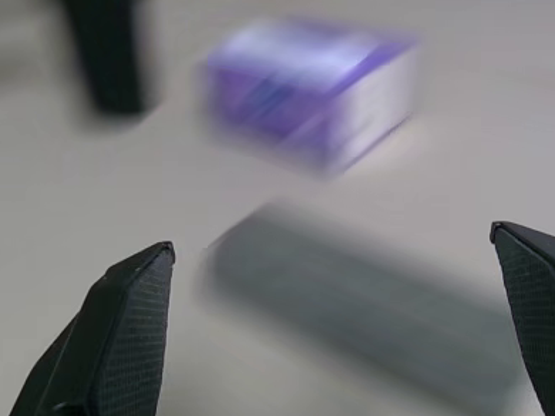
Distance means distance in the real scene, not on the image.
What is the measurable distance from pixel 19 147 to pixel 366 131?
0.859 feet

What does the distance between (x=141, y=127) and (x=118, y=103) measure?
2.6 centimetres

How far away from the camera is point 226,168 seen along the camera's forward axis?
395 millimetres

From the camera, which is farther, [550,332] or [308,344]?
[308,344]

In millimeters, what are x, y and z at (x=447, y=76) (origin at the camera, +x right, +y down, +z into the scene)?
(156, -121, 512)

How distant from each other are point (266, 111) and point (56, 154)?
0.530 feet

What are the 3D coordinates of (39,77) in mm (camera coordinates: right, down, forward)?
(-229, -125, 546)

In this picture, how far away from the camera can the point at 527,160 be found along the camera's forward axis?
38.8 centimetres

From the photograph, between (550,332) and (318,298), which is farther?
(318,298)

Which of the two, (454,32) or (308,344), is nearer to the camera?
(308,344)

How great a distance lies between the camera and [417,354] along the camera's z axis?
0.22 metres

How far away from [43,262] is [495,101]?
36.9 centimetres

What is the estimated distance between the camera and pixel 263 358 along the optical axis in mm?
257

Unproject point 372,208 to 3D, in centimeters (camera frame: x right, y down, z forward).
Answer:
(5.9, 0.1, 34.8)

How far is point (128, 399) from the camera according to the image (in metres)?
0.09

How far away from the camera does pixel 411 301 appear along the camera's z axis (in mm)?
236

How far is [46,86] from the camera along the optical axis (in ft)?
1.73

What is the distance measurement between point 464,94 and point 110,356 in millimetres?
450

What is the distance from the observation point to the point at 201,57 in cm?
57.6

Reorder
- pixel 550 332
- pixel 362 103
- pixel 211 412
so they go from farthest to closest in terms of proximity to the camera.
pixel 362 103
pixel 211 412
pixel 550 332

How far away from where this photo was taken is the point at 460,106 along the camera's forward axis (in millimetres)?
461

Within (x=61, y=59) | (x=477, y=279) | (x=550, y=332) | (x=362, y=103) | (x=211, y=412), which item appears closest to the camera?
(x=550, y=332)

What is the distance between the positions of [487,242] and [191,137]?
0.23 metres
